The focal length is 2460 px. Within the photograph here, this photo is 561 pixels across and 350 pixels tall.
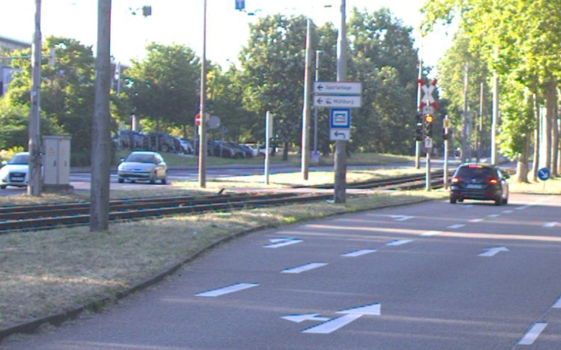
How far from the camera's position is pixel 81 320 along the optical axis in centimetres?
2240

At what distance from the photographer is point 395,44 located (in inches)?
2783

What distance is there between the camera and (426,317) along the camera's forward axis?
2513 cm

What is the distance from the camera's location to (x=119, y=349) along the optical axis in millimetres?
19556

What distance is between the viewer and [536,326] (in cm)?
2408

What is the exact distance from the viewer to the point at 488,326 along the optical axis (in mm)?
23947

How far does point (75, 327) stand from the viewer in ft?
70.8

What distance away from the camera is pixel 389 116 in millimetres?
70570
